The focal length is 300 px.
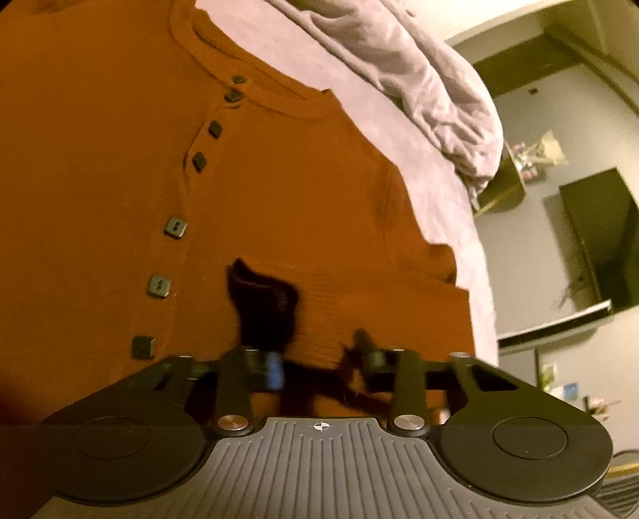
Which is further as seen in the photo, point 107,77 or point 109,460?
point 107,77

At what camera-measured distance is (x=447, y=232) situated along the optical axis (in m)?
0.435

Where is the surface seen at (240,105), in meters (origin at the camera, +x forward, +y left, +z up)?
(0.184, 0.056, 0.112)

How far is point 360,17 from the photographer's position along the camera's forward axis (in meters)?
0.339

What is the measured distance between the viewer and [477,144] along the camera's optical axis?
603mm

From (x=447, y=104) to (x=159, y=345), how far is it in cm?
67.7

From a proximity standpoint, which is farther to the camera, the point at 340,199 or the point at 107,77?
the point at 340,199

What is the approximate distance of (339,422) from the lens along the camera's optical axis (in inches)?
2.45

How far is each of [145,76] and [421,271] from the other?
0.287m

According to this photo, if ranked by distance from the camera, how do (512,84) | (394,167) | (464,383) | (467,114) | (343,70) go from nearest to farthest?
(464,383) < (394,167) < (343,70) < (467,114) < (512,84)

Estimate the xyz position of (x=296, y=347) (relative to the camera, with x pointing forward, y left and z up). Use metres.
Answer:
(0.141, 0.011, -0.040)

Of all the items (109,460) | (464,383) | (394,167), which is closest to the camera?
(109,460)

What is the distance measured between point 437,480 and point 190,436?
0.169 ft

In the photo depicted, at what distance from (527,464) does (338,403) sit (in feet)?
0.404

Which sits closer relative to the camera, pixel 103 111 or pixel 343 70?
pixel 103 111

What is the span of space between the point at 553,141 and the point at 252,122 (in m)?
2.337

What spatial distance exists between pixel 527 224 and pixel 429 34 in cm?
180.0

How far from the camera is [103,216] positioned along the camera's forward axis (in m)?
0.102

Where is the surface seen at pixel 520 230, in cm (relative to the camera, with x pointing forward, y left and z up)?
(178.7, -143.1, 24.0)

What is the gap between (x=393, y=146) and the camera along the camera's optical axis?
39.1cm

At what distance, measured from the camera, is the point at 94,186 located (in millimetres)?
101

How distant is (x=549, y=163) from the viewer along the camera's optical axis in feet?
5.032

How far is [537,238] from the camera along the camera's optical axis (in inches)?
65.62
